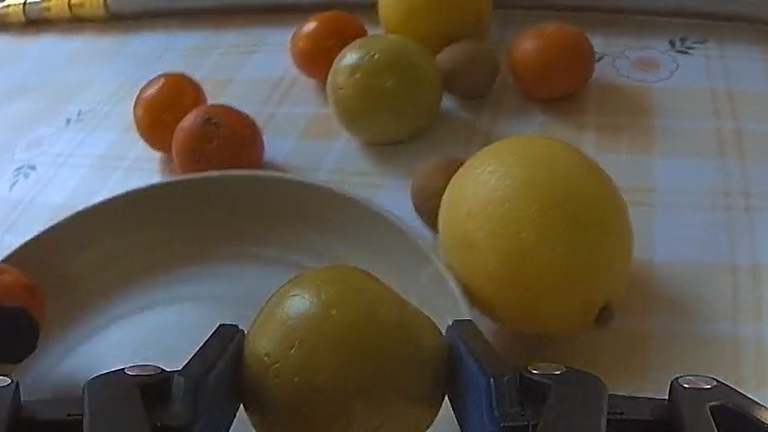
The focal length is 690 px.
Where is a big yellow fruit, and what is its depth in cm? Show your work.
Location: (534, 221)
Opposite edges: (476, 304), (597, 164)
Size in the image = √((597 − 476)² + (304 − 164)²) = 185 px
Actual size ≈ 5.2 cm
Distance = focal length × actual size / size in the image = 690 × 5.2 / 185 = 19.4 cm
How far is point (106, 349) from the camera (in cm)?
23.0
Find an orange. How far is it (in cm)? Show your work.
Location: (169, 95)
Opposite edges: (142, 137), (187, 76)
Size in the image = √((187 − 142)² + (137 − 76)²) = 76 px
Actual size ≈ 3.5 cm
Distance = focal length × actual size / size in the image = 690 × 3.5 / 76 = 31.8 cm
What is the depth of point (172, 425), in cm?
9.2
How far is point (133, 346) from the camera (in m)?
0.229
